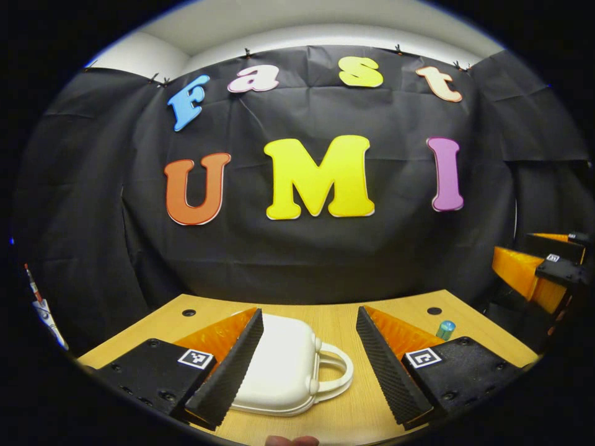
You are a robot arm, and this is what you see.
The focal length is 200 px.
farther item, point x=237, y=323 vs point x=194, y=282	point x=194, y=282
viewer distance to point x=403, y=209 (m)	0.559
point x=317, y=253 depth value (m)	0.595
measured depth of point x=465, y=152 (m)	0.497
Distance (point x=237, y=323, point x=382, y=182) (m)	0.585
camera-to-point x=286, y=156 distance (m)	0.585
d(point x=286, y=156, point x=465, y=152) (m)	0.670
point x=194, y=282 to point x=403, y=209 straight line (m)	0.813
